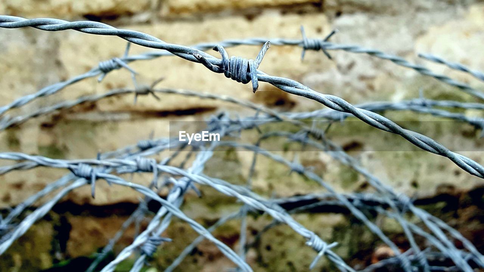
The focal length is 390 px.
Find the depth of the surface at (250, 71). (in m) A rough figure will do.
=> 0.13 m.
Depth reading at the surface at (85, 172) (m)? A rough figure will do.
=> 0.17 m.
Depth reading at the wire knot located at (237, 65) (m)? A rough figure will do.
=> 0.13 m.
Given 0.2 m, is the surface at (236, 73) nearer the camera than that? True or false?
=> True.
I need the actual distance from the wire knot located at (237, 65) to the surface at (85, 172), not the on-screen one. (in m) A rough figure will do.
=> 0.09 m.
